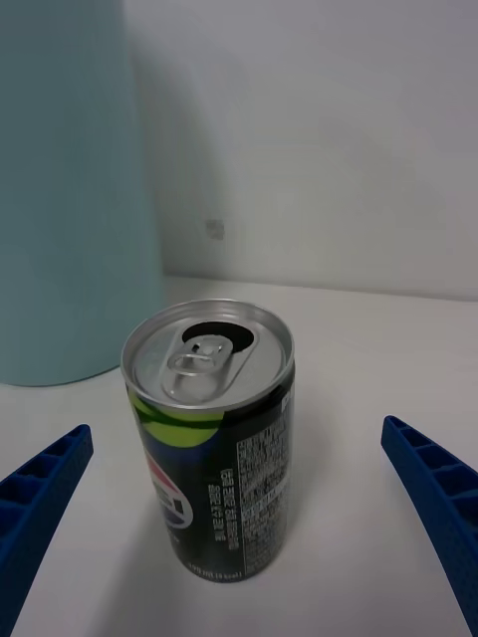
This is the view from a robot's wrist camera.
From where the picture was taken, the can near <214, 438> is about 0.104 m away.
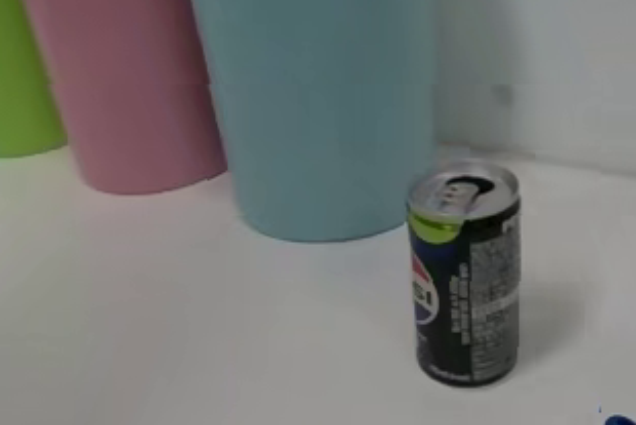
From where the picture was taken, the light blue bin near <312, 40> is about 0.461 m away.
